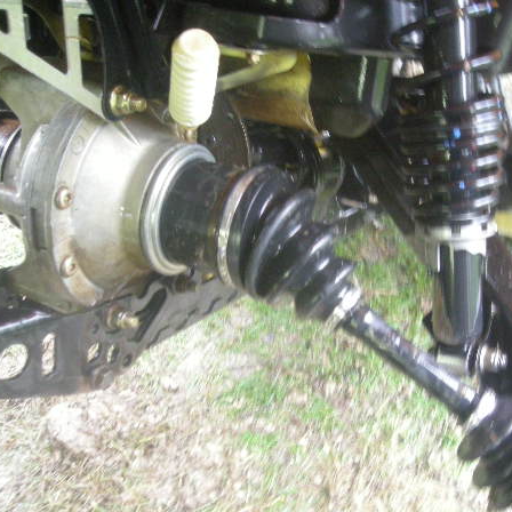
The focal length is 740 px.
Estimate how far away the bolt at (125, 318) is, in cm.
60.5
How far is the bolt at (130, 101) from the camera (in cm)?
55.5
